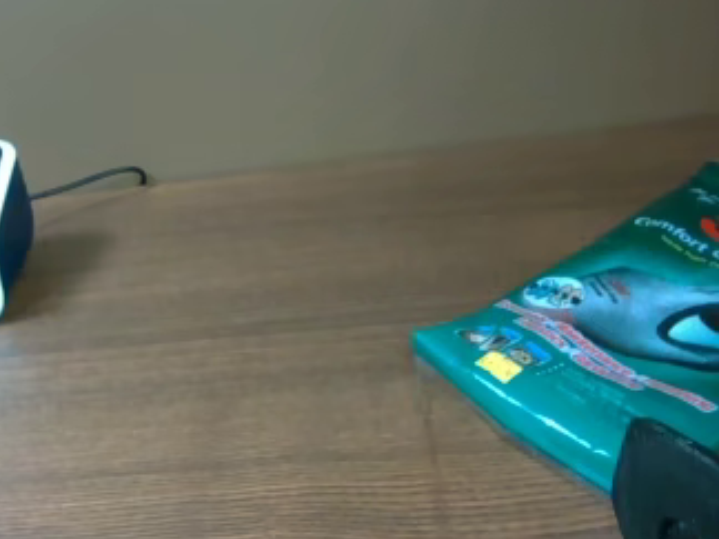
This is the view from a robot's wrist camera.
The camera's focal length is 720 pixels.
How far is the packet near (653, 331) from my fingertips (inches)? 13.1
